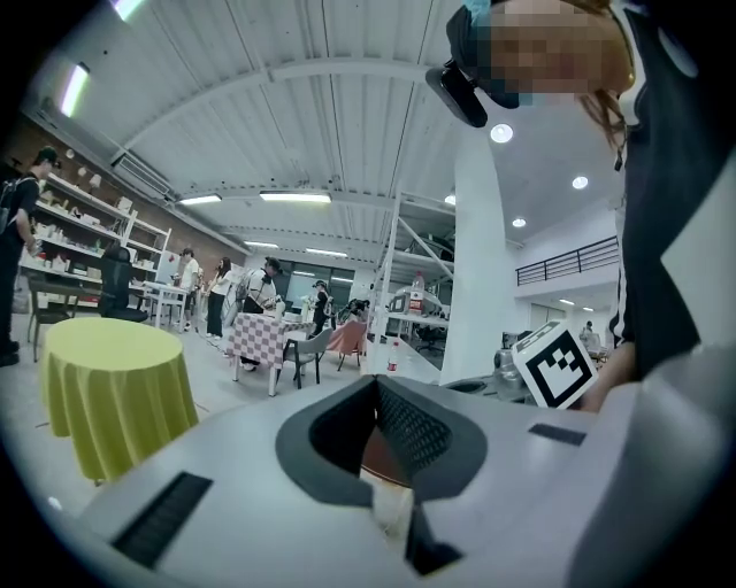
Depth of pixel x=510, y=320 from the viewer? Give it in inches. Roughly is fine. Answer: 234 inches or so.
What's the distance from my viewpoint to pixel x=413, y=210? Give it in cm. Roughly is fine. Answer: Around 129 centimetres.
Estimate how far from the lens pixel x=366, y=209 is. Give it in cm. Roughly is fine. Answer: About 301 centimetres.
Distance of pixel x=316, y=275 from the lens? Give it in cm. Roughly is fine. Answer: 466 centimetres.
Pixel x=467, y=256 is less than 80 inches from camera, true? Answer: yep
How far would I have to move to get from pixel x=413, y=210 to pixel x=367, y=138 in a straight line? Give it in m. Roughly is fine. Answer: About 1.19 metres.
